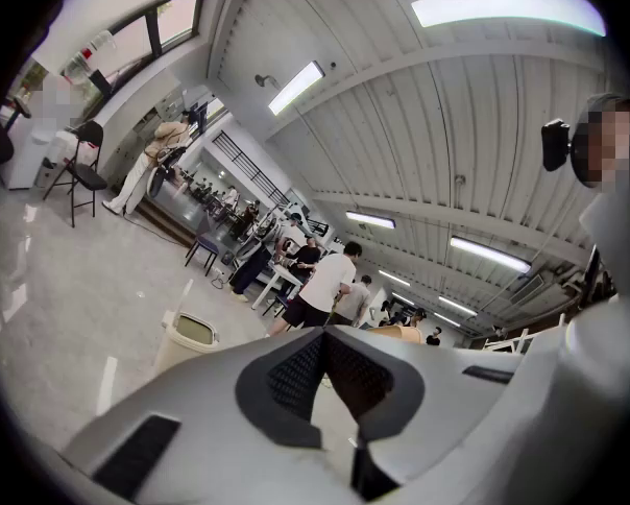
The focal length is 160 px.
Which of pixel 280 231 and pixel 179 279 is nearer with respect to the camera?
pixel 179 279

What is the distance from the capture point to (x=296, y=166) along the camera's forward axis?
3.310 m

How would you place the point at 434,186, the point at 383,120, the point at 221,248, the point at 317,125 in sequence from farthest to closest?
the point at 221,248
the point at 317,125
the point at 434,186
the point at 383,120

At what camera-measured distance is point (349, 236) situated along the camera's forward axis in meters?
4.603

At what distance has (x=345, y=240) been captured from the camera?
4599mm

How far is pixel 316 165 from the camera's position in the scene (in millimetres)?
2881

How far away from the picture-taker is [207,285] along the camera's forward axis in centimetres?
175.8

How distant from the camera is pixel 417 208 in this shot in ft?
6.751

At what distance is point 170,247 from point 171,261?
37.2 cm

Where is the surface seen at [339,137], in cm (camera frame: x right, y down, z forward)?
(34.9, -165.7, 194.0)

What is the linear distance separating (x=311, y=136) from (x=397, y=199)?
174.9cm

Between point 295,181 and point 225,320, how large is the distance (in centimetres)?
328.3

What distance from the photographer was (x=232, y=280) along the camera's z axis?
2.194 meters

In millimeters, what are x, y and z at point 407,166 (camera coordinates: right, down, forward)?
(1180, -1102, 1690)

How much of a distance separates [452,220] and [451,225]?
35.2 centimetres

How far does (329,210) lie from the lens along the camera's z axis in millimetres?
4276

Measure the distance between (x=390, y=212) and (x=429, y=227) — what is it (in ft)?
2.445

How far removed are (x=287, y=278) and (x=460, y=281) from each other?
146.91 inches

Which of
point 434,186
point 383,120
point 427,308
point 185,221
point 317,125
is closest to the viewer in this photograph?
point 383,120

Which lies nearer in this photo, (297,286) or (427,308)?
(297,286)

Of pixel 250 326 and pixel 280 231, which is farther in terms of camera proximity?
pixel 280 231

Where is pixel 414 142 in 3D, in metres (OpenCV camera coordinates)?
(1.100, -1.217, 1.346)

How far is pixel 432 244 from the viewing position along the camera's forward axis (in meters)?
2.650
